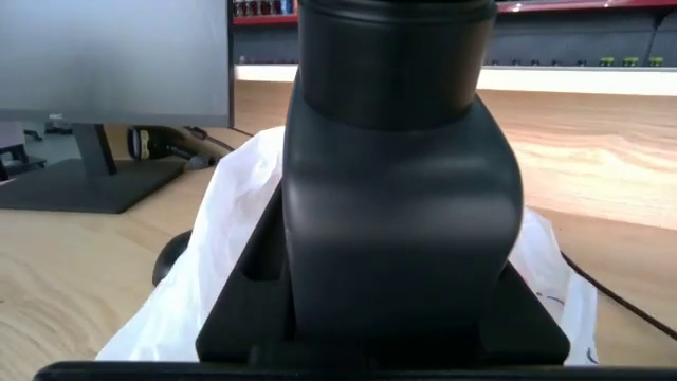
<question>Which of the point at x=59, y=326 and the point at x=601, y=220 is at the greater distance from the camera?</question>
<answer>point at x=601, y=220</answer>
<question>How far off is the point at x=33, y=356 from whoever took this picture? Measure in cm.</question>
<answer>29.5</answer>
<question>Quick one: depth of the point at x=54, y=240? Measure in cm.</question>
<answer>47.1</answer>
